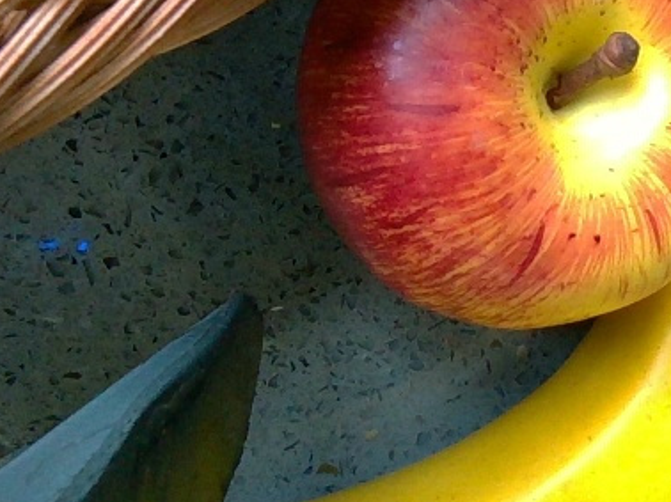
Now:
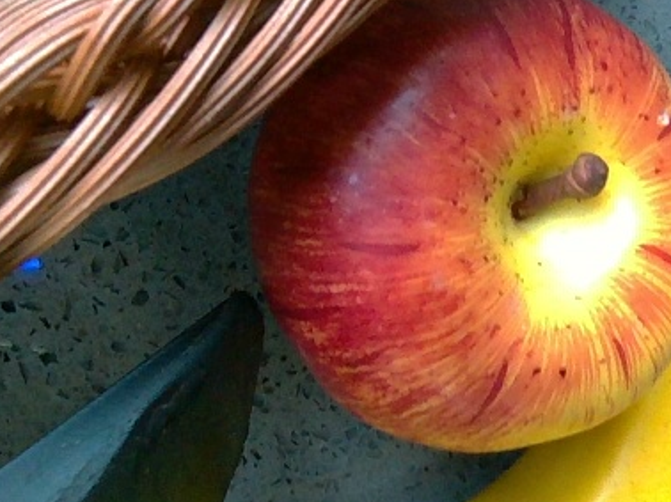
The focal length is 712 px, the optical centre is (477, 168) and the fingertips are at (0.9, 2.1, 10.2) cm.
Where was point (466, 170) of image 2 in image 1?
[503, 39]
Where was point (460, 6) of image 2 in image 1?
out of view
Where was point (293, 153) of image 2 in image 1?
[341, 28]
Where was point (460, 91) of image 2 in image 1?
out of view
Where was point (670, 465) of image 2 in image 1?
out of view
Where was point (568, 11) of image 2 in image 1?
out of view
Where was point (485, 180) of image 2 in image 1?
[521, 51]
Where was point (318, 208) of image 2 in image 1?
[365, 74]
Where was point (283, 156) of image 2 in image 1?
[330, 33]
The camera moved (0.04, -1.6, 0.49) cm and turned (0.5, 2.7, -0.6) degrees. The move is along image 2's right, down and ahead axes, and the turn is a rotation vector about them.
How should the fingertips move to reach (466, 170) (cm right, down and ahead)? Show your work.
In image 1: (503, 39)
Lens distortion: small
Without the rotation = (503, 39) rotated by (-0.5, -2.7, 0.6) degrees = (471, 46)
Disparity in y = 46 - 170 = -124 px
Pixels from centre = 46 - 168 = -122 px
Depth = (focal length * move down - pixels from centre * move ahead) / disparity = (712 * (-1.6) - (-122) * 0.49) / (-124) = (-1139.2 - (-59.78)) / (-124) = -1079.42 / (-124) = 8.7 cm
Right of the camera = (x - centre x) * depth / focal length = (466 - 477) * 8.7 / 712 = -0.1 cm
Down from the camera = (y - centre y) * depth / focal length = (170 - 168) * 8.7 / 712 = 0.0 cm
From the fingertips = (right, down, depth) - fingertips = (-0.1, 0.0, 8.7) - (0.9, 2.1, 10.2) = (-1.0, -2.1, -1.5) cm
Would closing now pinch that exact spot? no
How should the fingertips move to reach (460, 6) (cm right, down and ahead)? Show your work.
In image 1: out of view, so can't triangulate
Depth by eye: about 9.3 cm
Right of the camera = (x - centre x) * depth / focal length = (460 - 477) * 9.3 / 712 = -0.2 cm
Down from the camera = (y - centre y) * depth / focal length = (6 - 168) * 9.3 / 712 = -2.1 cm
From the fingertips = (right, down, depth) - fingertips = (-0.2, -2.1, 9.3) - (0.9, 2.1, 10.2) = (-1.1, -4.2, -0.9) cm
Would closing now pinch that exact spot? no
